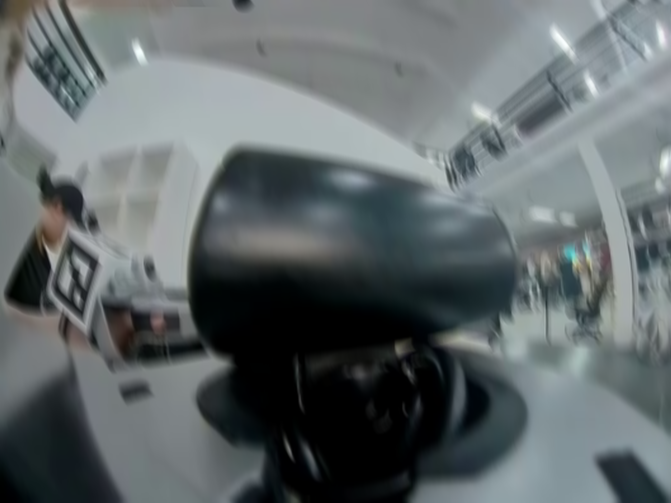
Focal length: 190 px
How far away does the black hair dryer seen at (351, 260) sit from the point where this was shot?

0.061 metres

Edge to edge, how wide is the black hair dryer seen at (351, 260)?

0.074 metres

